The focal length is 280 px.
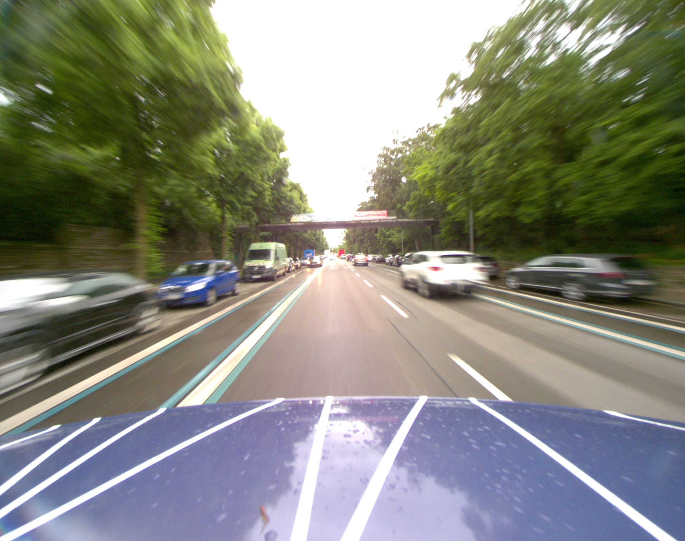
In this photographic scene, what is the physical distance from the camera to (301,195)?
89.6 feet

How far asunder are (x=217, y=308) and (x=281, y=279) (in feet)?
34.1

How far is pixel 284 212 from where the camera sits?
24462 millimetres

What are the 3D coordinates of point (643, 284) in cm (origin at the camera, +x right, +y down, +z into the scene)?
(822, 38, 807)

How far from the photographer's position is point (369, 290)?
13119 millimetres

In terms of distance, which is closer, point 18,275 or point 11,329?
point 11,329

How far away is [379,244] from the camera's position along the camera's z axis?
6632cm

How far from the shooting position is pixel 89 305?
14.7 ft

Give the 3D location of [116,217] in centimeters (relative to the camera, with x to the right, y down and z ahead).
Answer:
(-1356, -315, 1585)

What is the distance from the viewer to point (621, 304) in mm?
9090

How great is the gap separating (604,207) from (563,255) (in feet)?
19.1

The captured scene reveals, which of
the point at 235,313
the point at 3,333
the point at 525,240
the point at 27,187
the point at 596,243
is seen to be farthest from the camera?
the point at 525,240

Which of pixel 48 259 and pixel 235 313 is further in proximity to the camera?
pixel 48 259

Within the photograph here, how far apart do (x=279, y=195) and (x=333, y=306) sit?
56.4 ft

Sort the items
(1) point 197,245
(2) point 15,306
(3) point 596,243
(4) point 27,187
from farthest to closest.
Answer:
(1) point 197,245
(3) point 596,243
(4) point 27,187
(2) point 15,306

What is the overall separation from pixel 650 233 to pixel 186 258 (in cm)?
3029

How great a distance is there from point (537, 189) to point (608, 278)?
5.85 m

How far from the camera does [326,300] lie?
34.8 ft

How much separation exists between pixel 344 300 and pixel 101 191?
9.69 metres

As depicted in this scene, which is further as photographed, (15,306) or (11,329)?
(15,306)

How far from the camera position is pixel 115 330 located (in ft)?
15.7

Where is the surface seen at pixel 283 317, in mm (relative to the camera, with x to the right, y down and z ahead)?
(-1669, 1283, 7672)

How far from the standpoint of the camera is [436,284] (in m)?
8.40
